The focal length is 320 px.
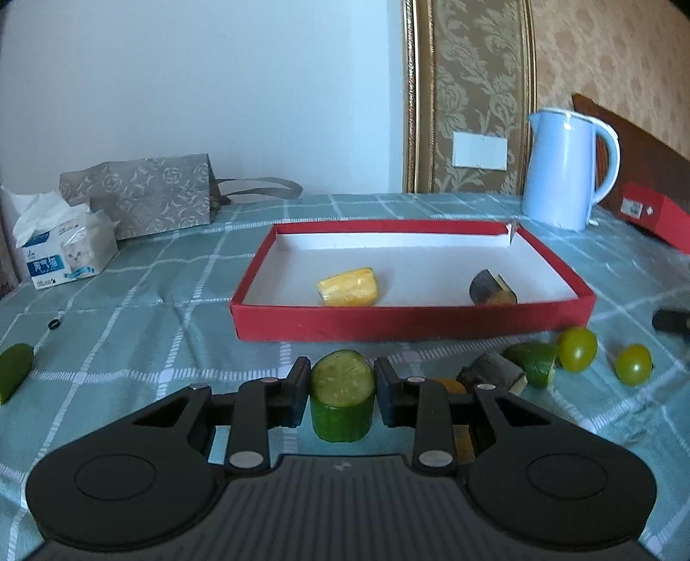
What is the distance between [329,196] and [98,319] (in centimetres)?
48.6

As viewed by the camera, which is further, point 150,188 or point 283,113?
point 283,113

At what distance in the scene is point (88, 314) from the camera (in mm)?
267

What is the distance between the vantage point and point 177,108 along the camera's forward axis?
629 millimetres

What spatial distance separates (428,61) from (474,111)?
0.17 m

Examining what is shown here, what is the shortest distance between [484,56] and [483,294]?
738 mm

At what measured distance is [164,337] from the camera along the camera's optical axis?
0.24 metres

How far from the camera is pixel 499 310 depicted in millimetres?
224

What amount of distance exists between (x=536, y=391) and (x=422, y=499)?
0.611 ft

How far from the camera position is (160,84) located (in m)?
0.59

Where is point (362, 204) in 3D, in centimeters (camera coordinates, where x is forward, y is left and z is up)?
(58.5, -3.8, 15.5)

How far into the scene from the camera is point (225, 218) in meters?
0.52

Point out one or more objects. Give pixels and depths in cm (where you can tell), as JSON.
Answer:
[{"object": "green cucumber chunk", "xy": [343, 395], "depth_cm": 13.1}, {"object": "tissue pack", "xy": [65, 250], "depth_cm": 31.0}, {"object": "green wedge", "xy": [533, 365], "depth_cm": 18.1}, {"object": "blue kettle", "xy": [565, 168], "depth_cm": 47.4}, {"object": "red box", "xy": [656, 216]}, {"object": "grey bag", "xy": [142, 194], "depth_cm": 43.5}]

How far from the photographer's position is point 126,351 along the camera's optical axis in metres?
0.22

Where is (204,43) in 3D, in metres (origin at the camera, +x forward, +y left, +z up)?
(0.565, 0.335, 0.593)

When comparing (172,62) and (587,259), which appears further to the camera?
(172,62)

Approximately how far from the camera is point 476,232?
15.36 inches

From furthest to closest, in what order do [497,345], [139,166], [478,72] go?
1. [478,72]
2. [139,166]
3. [497,345]
